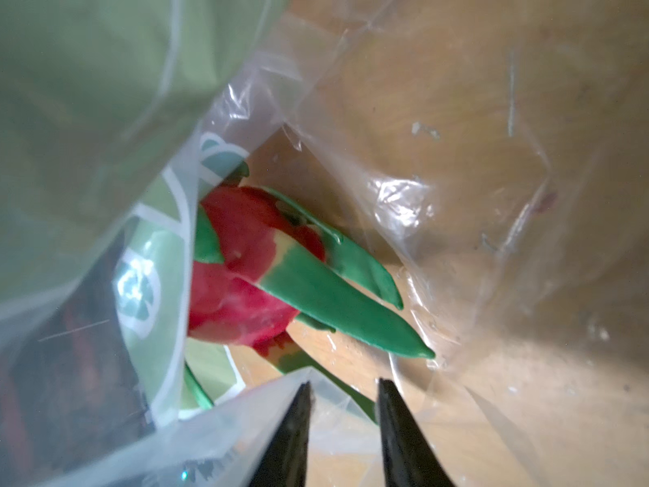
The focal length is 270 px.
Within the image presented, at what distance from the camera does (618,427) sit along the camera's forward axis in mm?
95

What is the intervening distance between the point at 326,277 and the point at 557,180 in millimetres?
100

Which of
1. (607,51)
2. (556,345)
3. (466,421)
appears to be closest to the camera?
(607,51)

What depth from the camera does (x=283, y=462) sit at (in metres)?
0.066

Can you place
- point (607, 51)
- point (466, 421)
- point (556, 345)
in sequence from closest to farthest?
point (607, 51) < point (556, 345) < point (466, 421)

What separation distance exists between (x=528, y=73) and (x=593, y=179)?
4.3 cm

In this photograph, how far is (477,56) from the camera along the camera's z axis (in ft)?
0.359

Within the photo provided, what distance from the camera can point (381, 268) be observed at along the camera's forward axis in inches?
6.04

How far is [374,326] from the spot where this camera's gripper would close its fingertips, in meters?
0.041

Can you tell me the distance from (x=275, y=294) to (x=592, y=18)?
0.149 metres

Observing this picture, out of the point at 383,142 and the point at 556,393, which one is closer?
the point at 556,393

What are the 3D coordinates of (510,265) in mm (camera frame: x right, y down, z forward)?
(79, 9, 112)

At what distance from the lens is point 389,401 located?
8.1cm

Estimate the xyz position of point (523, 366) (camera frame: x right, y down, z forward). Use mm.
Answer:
(86, 49, 114)

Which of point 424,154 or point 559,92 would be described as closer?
point 559,92

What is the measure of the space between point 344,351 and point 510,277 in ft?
0.374

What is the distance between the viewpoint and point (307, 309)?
0.416 ft

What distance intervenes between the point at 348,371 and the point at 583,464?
0.395ft

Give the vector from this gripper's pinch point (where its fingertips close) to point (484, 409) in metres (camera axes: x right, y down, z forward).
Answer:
(0.071, 0.024, 0.032)

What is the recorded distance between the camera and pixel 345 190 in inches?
6.51

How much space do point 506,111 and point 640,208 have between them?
0.176 ft

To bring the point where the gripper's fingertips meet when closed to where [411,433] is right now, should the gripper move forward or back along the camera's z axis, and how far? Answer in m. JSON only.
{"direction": "back", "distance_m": 0.026}

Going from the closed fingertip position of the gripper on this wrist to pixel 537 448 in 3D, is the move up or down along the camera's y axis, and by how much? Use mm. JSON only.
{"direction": "down", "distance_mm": 33}

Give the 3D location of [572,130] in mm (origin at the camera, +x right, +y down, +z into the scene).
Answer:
(89, -37, 93)

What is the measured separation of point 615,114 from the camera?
0.278 ft

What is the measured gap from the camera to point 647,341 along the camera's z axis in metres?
0.087

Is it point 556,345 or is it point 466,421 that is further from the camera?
point 466,421
